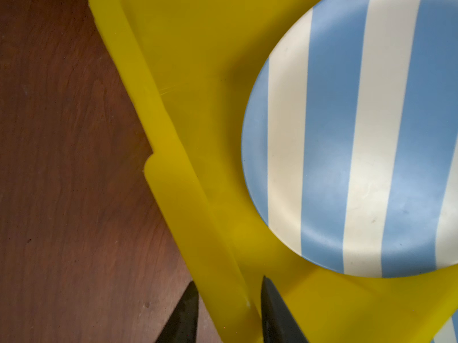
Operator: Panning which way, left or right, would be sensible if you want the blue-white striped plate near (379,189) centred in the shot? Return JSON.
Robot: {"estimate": "right"}
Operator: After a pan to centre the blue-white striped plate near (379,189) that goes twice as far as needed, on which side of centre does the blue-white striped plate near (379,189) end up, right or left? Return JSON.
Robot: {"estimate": "left"}
